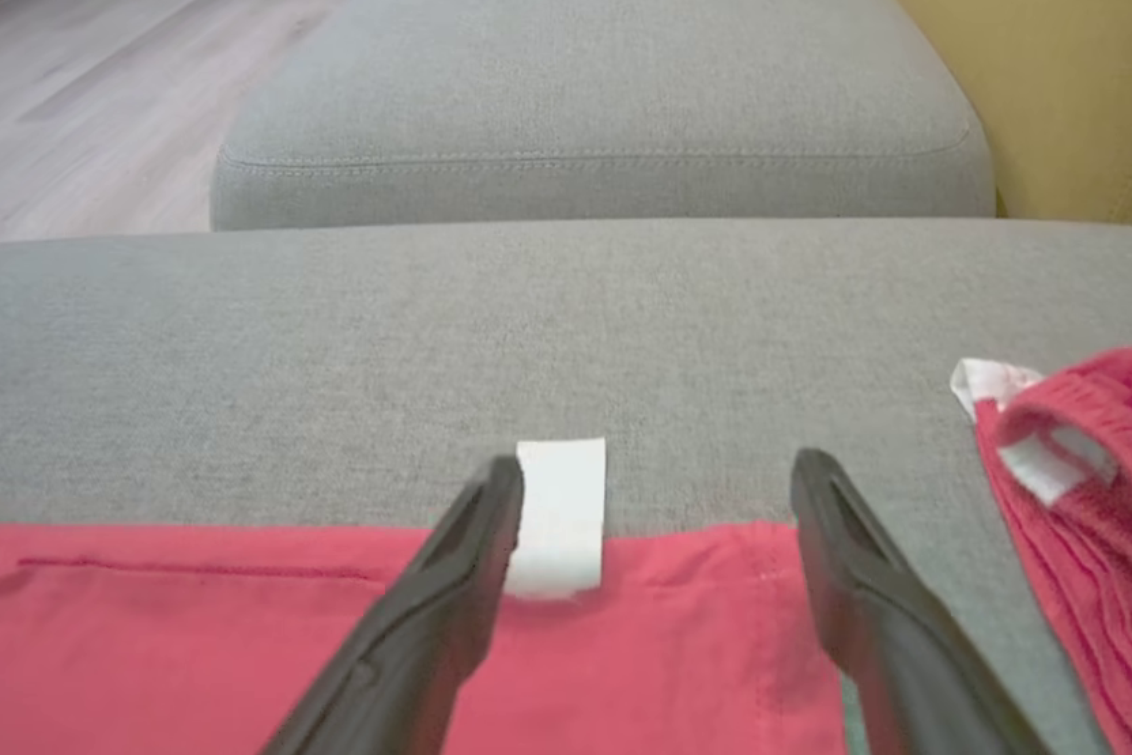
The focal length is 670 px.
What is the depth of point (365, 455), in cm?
18.6
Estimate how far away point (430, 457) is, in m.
0.186
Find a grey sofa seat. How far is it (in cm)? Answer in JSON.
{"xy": [630, 48], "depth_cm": 46.2}
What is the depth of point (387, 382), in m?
0.208
